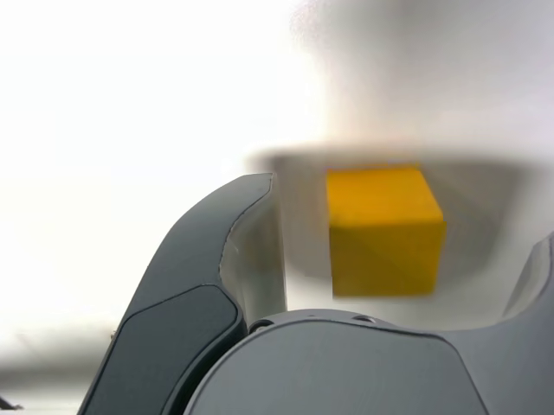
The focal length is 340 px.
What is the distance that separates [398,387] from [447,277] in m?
0.152

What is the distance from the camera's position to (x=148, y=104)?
5.62 inches

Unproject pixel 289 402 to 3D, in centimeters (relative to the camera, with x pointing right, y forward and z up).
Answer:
(0.2, 5.0, -2.9)

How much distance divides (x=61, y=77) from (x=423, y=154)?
15.6cm

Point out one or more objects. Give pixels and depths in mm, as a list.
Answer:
- yellow cube (385, 228): 115 mm

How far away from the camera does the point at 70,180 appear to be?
17.1 centimetres

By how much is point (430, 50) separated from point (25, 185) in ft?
0.655

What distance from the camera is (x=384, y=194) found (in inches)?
5.07

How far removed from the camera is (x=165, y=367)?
0.060m

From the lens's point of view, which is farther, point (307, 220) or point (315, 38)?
point (307, 220)

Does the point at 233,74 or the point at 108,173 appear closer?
the point at 233,74

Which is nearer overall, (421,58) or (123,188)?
(421,58)

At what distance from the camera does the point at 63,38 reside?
131 millimetres

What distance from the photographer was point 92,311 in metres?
0.234

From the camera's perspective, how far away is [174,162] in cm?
15.8

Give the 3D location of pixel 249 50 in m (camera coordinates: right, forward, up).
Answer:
(-0.009, 0.126, 0.059)

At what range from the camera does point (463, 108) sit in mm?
130
